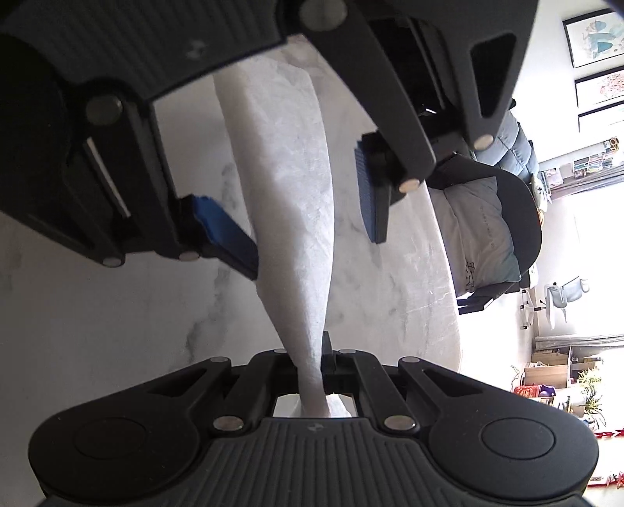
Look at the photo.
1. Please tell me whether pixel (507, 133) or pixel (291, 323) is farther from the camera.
Pixel (507, 133)
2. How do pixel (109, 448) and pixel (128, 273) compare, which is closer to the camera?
Pixel (109, 448)
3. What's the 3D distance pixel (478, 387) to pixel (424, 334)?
0.288 m
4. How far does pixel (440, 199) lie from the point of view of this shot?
0.939 m
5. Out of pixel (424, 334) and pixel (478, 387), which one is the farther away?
Pixel (424, 334)
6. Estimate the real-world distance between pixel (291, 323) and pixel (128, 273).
0.125 m
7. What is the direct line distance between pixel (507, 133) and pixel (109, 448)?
2.353 m
